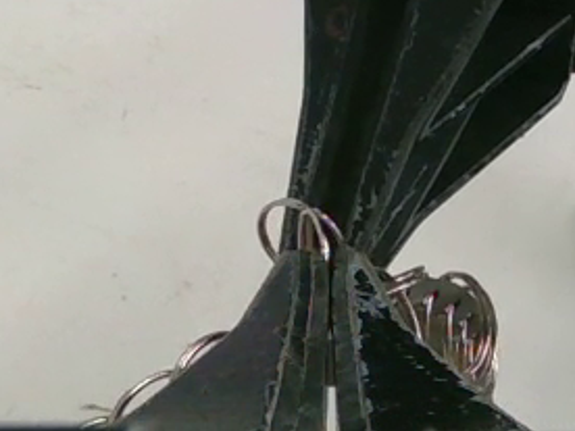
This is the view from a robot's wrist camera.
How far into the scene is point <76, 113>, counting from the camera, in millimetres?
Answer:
The depth is 602 millimetres.
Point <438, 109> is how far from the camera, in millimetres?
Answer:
The camera is 179 millimetres from point <438, 109>.
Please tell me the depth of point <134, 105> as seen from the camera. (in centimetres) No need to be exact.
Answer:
Roughly 61 centimetres from the viewpoint.
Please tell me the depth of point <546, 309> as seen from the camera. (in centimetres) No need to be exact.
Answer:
That's 51 centimetres.
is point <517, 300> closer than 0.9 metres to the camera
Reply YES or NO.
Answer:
YES
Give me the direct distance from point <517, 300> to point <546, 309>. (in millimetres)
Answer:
Approximately 17 millimetres.
